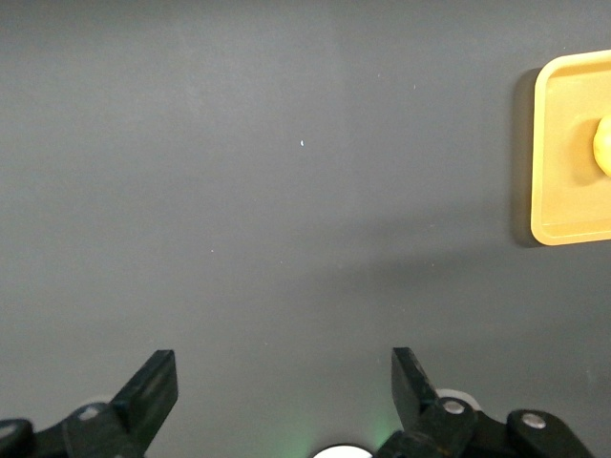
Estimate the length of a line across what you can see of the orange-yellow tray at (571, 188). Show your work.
Physical size ≈ 26.5 cm
Edges: (570, 55), (570, 242)
Size in pixels = 242 - 55 = 187 px
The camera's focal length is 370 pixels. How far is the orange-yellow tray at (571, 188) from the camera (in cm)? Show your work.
Depth = focal length × physical size / size in pixels = 370 × 26.5 / 187 = 52.4 cm
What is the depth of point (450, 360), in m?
0.634
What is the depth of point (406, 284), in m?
0.601
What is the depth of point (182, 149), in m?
0.551
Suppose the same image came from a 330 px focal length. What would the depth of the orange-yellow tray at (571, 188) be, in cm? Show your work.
Depth = focal length × physical size / size in pixels = 330 × 26.5 / 187 = 46.8 cm
